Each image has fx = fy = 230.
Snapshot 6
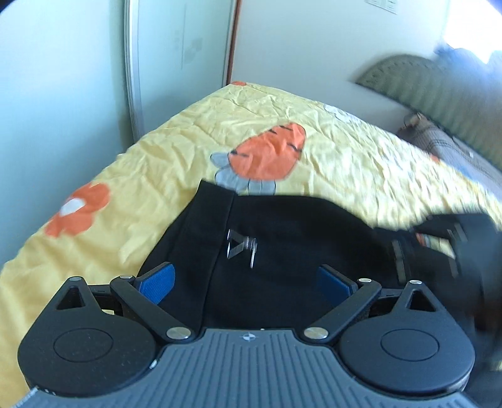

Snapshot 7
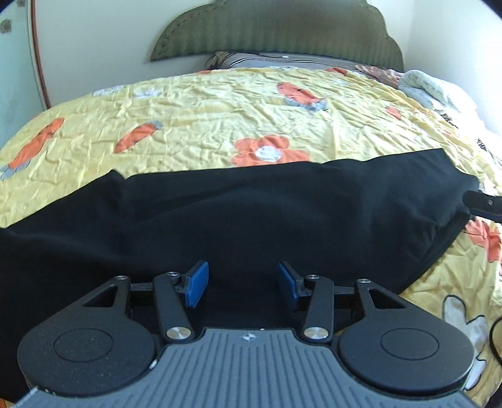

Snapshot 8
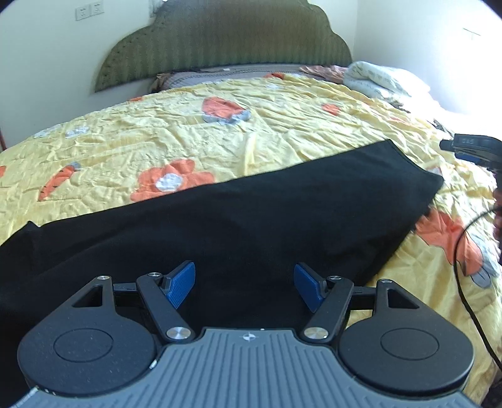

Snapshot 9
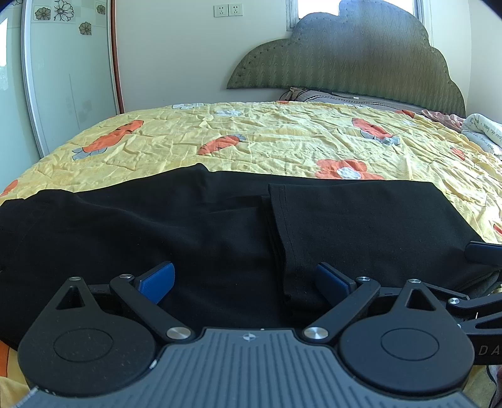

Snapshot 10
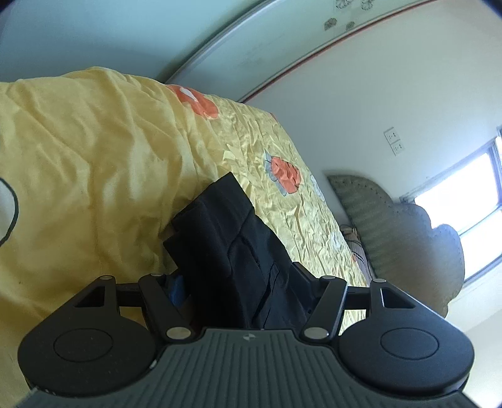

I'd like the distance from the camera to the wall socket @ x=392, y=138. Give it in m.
1.266m

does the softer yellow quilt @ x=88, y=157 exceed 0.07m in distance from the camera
yes

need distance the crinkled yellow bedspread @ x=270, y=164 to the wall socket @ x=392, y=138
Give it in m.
1.286m

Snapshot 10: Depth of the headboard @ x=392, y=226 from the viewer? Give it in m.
1.395m

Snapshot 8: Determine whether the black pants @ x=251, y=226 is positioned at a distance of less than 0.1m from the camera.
no

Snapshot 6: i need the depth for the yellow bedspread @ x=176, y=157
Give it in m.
0.297m

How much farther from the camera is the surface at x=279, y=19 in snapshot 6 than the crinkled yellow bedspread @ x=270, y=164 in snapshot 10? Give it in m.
0.514m

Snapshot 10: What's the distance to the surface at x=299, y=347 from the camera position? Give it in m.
0.056m

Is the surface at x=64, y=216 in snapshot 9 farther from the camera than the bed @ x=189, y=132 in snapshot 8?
no

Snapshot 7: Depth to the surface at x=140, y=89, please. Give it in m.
0.511m

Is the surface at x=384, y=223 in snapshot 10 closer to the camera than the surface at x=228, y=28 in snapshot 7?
no

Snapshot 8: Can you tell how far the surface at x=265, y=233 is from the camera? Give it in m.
0.195m

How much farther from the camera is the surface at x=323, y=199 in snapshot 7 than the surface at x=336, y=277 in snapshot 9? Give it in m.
0.108m

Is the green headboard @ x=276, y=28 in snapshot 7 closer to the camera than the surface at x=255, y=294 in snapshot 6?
no

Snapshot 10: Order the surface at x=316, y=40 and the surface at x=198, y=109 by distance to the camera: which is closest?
the surface at x=198, y=109

